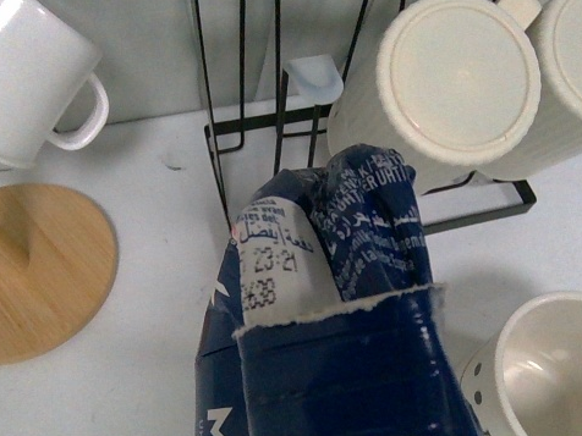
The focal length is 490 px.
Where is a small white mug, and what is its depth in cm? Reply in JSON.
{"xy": [446, 90], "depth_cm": 20.3}
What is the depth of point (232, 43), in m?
0.33
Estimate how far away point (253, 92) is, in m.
0.36
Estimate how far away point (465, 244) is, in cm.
35.6
